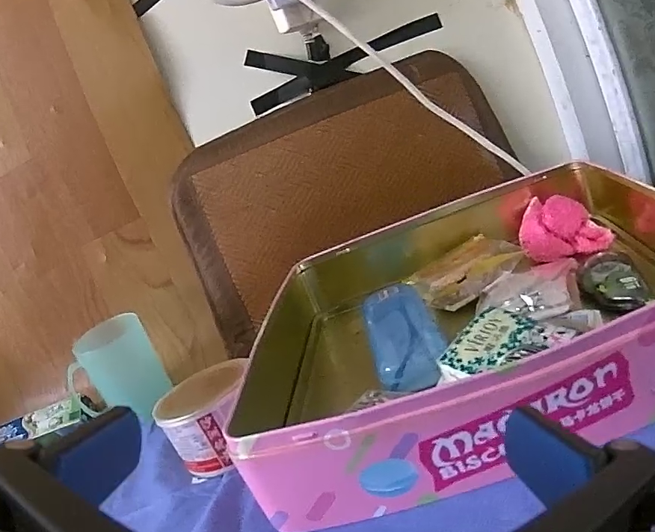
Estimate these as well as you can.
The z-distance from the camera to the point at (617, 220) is 439 millimetres.
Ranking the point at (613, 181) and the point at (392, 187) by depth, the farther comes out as the point at (392, 187).
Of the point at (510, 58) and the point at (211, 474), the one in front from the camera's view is the point at (211, 474).
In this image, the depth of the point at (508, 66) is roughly 602 millimetres.
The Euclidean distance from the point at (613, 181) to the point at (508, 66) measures 245 millimetres.
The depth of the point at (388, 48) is 584 millimetres.
